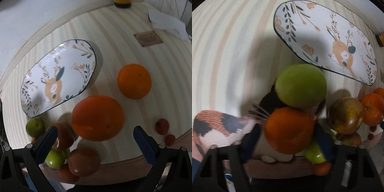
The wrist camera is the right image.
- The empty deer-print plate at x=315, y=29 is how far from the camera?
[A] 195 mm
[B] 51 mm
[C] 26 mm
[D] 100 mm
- D
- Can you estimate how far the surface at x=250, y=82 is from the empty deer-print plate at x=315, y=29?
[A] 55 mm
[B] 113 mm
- B
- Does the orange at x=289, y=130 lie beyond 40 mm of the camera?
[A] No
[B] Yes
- B
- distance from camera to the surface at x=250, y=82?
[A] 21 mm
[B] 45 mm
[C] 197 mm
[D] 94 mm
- D
